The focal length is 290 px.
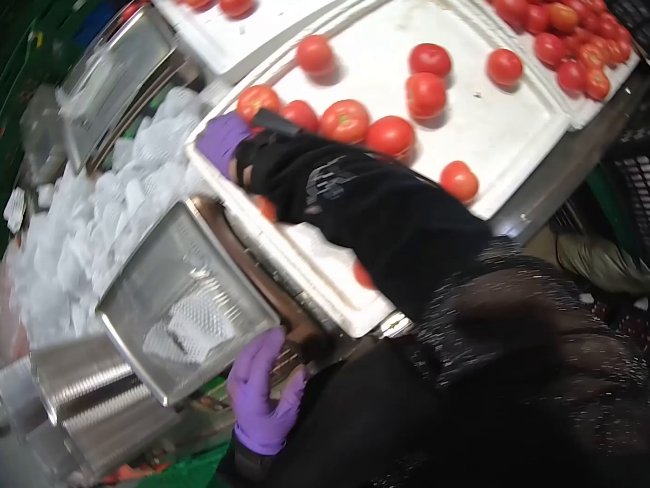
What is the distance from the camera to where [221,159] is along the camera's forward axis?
346mm

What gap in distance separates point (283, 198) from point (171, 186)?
0.290 meters

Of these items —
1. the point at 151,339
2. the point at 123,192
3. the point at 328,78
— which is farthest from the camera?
the point at 123,192

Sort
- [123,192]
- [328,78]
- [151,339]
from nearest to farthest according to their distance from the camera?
1. [151,339]
2. [328,78]
3. [123,192]

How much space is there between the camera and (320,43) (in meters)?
0.374

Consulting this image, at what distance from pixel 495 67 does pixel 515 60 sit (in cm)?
4.5

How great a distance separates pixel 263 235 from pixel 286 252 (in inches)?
1.79

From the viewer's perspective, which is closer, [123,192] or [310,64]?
[310,64]

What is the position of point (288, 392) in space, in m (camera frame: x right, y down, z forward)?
(-0.040, 0.152, 0.266)

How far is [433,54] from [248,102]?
29.9 centimetres

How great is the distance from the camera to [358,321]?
1.443ft

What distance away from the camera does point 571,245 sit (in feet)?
3.173

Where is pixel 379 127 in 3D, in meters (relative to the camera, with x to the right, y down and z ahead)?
(0.075, -0.166, 0.380)

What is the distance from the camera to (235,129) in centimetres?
34.1

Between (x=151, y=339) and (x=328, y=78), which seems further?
(x=328, y=78)

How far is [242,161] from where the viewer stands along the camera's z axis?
31.2cm

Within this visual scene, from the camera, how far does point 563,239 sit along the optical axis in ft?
3.422

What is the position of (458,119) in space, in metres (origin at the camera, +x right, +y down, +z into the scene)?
(0.222, -0.211, 0.412)

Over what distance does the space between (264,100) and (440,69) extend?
0.276 meters

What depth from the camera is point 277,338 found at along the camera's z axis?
27.3cm

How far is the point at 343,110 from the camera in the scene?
38.6 centimetres

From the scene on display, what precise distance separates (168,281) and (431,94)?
1.623 ft
